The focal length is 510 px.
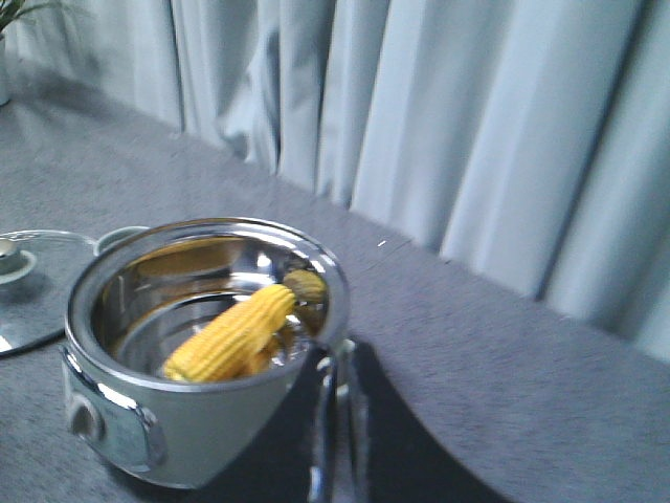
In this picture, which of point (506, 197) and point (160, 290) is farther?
point (506, 197)

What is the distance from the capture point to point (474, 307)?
678 millimetres

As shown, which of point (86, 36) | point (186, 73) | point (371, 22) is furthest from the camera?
point (86, 36)

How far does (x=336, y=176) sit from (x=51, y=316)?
476 millimetres

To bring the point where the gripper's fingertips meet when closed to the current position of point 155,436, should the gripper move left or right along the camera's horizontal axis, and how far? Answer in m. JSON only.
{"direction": "left", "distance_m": 0.131}

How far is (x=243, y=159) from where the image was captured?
100.3 centimetres

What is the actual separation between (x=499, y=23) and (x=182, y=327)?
0.516 m

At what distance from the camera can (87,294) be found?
43.0 cm

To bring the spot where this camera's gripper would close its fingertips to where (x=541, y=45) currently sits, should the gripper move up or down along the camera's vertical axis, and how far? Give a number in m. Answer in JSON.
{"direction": "up", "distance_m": 0.249}

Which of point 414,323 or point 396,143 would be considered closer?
point 414,323

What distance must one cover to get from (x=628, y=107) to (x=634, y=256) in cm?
18.5

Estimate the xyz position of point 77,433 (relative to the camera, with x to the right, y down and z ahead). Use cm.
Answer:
(-19.7, 14.5, 39.0)

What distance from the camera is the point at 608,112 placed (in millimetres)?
599

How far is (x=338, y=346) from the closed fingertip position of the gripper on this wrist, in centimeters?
30.2

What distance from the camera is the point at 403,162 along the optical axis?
2.508 ft

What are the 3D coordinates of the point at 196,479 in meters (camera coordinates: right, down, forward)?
(-0.109, 0.183, 0.396)

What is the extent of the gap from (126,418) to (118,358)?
11.8 cm

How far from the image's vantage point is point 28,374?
0.522 metres

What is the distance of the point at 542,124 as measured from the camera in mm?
606

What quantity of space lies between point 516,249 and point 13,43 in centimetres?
144.9

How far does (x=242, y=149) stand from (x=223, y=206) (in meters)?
0.201

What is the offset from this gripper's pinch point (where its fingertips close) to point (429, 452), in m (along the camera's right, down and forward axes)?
(0.012, -0.002, -0.044)

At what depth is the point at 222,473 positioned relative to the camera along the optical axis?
70 millimetres

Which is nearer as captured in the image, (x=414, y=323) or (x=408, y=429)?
(x=408, y=429)

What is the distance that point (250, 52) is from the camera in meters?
0.941

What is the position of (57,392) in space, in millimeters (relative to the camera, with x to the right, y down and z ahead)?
(-276, 148, 506)

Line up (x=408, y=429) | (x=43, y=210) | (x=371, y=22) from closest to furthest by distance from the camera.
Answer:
(x=408, y=429) → (x=371, y=22) → (x=43, y=210)
